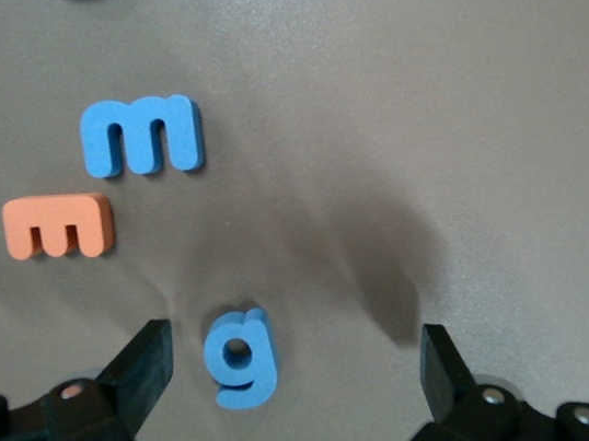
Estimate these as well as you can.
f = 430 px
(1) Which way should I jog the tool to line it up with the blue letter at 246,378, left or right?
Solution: left
